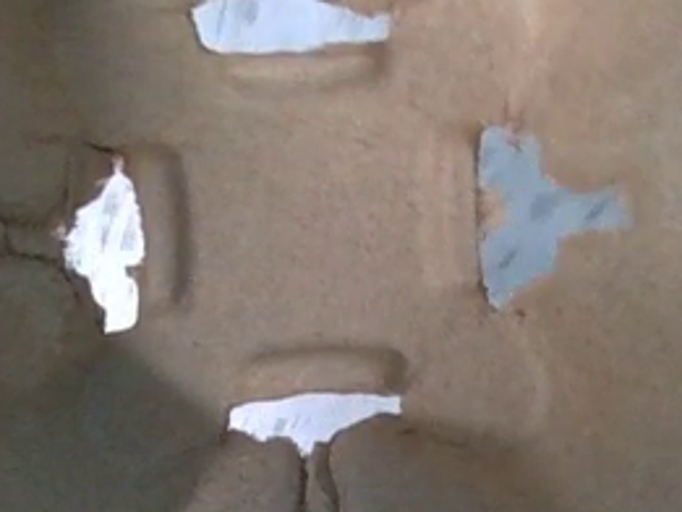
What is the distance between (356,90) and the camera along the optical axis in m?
0.123

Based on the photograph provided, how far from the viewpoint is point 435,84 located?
0.400 ft

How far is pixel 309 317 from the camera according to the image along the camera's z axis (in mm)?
125

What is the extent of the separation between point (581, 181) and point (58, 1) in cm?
5.9

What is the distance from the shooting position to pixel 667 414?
0.316 feet

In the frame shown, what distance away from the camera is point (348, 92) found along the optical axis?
0.405ft

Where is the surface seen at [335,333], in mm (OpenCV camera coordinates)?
(-1, 10, 124)

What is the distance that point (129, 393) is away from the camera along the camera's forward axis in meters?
0.117

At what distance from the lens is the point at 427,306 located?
12.3 cm

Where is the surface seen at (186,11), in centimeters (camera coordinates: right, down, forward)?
(-1.8, -2.7, 12.2)

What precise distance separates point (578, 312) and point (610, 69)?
25 mm

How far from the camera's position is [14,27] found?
11.0cm

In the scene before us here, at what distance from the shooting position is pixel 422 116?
123 mm

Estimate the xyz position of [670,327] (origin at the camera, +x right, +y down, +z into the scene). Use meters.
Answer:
(0.031, 0.007, 0.096)

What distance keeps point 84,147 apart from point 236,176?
1.8 centimetres
